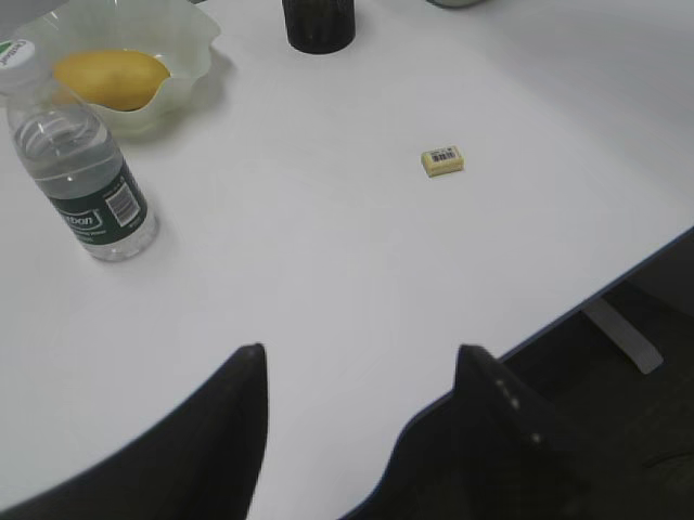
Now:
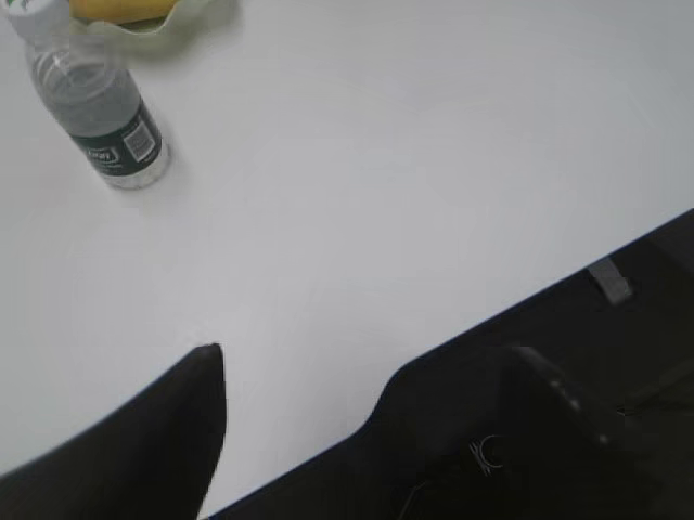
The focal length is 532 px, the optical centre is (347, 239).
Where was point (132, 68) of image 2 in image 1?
[123, 148]
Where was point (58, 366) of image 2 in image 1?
[32, 452]
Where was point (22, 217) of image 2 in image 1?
[4, 299]
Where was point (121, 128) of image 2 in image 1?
[103, 188]
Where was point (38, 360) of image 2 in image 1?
[11, 447]
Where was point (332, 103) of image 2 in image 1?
[319, 164]
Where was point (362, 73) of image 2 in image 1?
[346, 135]
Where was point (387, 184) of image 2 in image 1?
[381, 232]
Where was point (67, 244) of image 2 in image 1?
[49, 321]
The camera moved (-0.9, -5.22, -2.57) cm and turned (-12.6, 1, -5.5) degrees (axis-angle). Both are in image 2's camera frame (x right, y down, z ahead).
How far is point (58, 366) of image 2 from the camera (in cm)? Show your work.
Match in image 1: (32, 452)
Lens distortion: small
Without the rotation = (32, 452) rotated by (12.6, -1, 5.5) degrees = (24, 298)
Disparity in y = 298 - 366 = -68 px
Pixels from centre = 298 - 239 = 59 px
Depth = (focal length * move down - pixels from centre * move ahead) / disparity = (532 * (-5.22) - 59 * (-2.57)) / (-68) = (-2777.04 - (-151.63)) / (-68) = -2625.41 / (-68) = 38.6 cm
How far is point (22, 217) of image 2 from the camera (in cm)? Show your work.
Match in image 1: (4, 299)
Lens distortion: small
Without the rotation = (4, 299) rotated by (12.6, -1, 5.5) degrees = (-10, 147)
Disparity in y = 147 - 217 = -70 px
Pixels from centre = 147 - 239 = -92 px
Depth = (focal length * move down - pixels from centre * move ahead) / disparity = (532 * (-5.22) - (-92) * (-2.57)) / (-70) = (-2777.04 - 236.44) / (-70) = -3013.48 / (-70) = 43.0 cm
